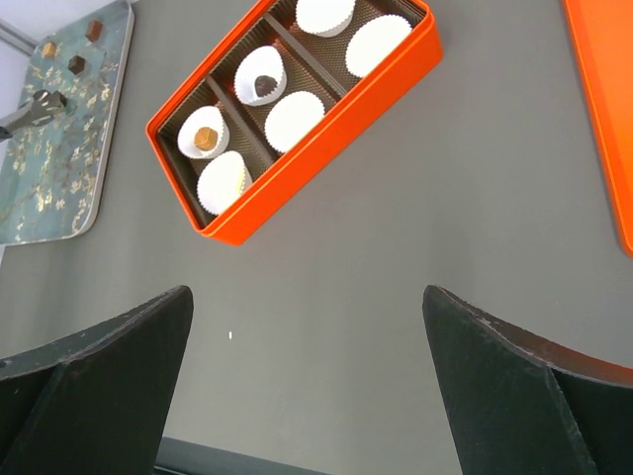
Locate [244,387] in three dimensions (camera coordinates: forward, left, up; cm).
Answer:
(41.3, 7.7, -15.7)

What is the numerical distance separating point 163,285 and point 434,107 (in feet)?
1.273

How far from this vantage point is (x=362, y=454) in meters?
0.344

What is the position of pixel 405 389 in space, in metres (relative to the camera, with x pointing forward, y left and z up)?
(0.340, -0.078, -0.131)

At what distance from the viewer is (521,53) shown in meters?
0.361

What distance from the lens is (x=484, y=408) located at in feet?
0.316

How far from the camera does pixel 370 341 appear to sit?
1.192ft

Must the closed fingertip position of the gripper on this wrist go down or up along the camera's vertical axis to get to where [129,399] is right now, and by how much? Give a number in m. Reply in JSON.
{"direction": "down", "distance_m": 0.020}

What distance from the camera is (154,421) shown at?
0.373ft

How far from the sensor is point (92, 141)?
646 millimetres

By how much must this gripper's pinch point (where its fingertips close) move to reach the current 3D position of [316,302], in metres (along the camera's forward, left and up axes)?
(0.249, -0.004, -0.043)

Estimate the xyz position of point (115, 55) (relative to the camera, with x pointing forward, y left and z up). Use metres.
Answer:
(0.679, 0.357, 0.328)

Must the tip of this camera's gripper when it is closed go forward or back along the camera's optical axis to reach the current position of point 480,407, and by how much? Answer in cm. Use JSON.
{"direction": "back", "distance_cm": 5.0}

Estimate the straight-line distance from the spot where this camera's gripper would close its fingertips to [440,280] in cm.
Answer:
23.0

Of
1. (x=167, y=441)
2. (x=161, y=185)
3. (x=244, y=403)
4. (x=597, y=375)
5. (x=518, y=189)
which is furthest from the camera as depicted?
(x=161, y=185)

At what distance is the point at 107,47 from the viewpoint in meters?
0.699

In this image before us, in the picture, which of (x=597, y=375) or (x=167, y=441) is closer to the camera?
(x=597, y=375)

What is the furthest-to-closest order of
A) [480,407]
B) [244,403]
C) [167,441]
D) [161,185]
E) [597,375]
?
[161,185]
[167,441]
[244,403]
[480,407]
[597,375]

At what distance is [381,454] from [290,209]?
26.0cm

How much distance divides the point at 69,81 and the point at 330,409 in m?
0.761

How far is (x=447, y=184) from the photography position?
1.197 ft

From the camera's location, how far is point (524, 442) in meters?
0.078

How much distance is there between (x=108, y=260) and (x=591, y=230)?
58.5 cm

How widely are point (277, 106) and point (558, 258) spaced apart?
32.0cm

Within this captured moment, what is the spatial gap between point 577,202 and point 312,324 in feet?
0.851

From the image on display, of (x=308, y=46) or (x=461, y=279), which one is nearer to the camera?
(x=461, y=279)

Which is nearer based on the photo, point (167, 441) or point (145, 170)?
point (167, 441)
